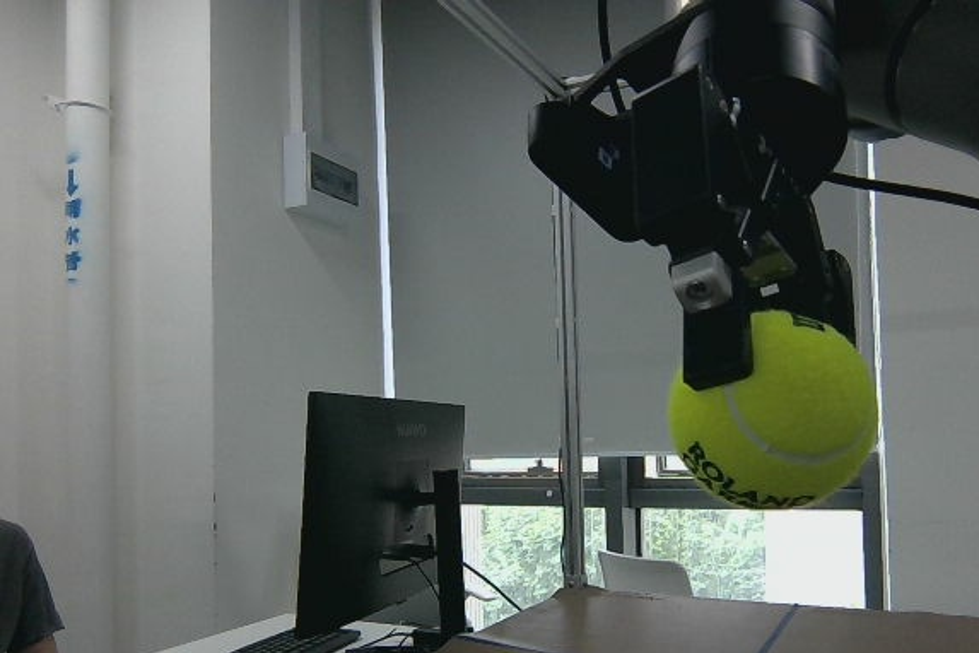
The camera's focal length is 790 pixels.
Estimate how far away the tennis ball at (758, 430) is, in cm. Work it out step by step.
True size ~ 6.5 cm
Endpoints: (697, 478), (858, 353)
Size in the image = sqrt((858 - 697)**2 + (478 - 353)**2) = 204 px
Distance from the camera = focal length * true size / size in the image = 790 * 6.5 / 204 = 25.2 cm
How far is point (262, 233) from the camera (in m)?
2.50
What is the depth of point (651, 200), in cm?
25.2
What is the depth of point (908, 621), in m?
1.15
